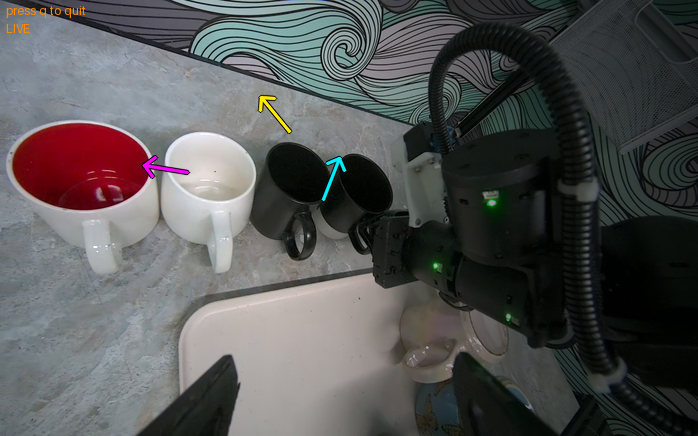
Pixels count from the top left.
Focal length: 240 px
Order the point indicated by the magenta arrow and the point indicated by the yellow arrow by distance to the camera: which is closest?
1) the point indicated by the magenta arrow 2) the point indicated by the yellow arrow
1)
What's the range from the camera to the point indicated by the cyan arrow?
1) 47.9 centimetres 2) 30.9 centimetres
1)
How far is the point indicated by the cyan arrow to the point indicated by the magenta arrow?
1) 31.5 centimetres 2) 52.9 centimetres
1)
